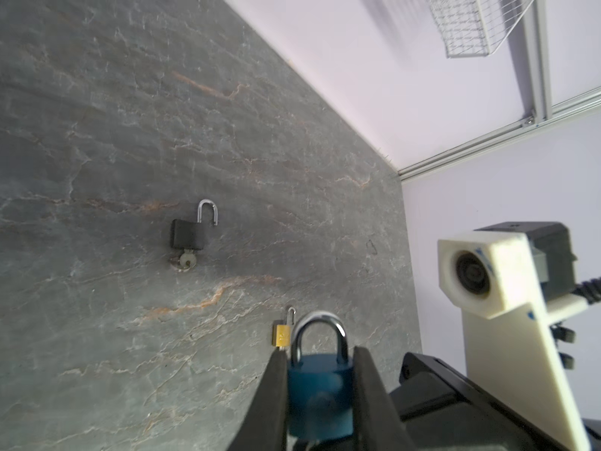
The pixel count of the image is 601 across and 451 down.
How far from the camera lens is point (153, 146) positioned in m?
0.288

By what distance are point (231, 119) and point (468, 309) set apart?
365 mm

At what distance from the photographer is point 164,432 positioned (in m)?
0.237

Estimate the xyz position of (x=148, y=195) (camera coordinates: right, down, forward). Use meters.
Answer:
(-0.157, -0.030, 0.273)

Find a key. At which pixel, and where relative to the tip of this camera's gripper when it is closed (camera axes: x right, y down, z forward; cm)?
[185, 260], offset (-12.6, -1.5, 18.3)

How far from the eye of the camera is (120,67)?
0.282 metres

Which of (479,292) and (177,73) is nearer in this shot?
(479,292)

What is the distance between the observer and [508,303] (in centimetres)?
9.6

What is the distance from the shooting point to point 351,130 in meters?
0.652

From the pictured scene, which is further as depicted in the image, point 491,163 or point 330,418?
point 491,163

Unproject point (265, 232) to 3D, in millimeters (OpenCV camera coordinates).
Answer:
(-49, 9, 372)

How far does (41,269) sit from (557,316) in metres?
0.323

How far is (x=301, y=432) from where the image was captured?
63 millimetres

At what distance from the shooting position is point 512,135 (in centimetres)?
67.2

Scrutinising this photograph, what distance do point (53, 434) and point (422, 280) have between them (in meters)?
0.750

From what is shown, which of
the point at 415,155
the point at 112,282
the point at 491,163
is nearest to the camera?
the point at 112,282

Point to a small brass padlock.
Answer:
(281, 335)

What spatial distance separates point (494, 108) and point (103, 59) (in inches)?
31.98

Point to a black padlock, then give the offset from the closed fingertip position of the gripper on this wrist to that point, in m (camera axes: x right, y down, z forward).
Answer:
(187, 236), offset (-0.125, -0.039, 0.185)

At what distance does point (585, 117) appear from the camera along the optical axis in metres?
0.582

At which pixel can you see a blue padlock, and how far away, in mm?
(320, 394), 72 mm
